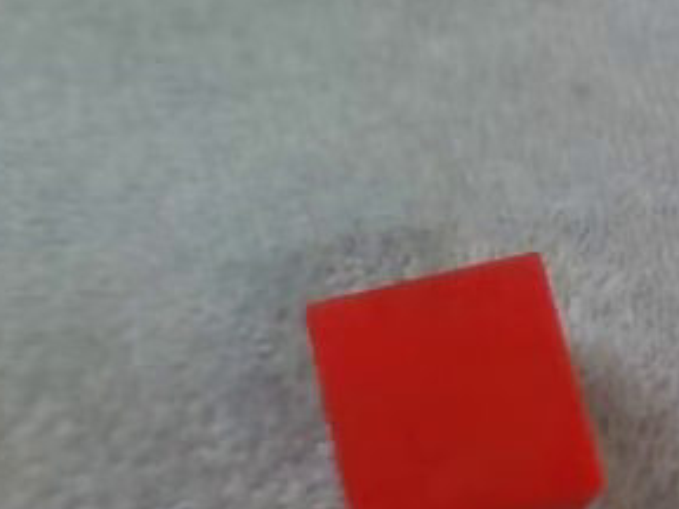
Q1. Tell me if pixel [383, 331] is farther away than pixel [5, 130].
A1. no

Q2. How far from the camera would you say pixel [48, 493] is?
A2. 22.9 cm

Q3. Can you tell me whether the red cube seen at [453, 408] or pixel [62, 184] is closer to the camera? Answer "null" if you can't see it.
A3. the red cube seen at [453, 408]

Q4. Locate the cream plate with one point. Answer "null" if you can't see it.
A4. null

